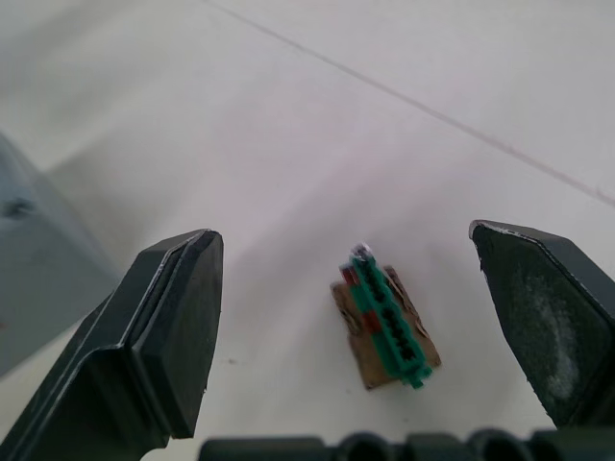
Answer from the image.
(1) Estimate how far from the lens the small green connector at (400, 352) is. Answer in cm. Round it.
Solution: 12 centimetres or so.
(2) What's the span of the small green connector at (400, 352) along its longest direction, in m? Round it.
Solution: It measures roughly 0.05 metres.
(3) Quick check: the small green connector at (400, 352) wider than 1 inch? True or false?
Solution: False
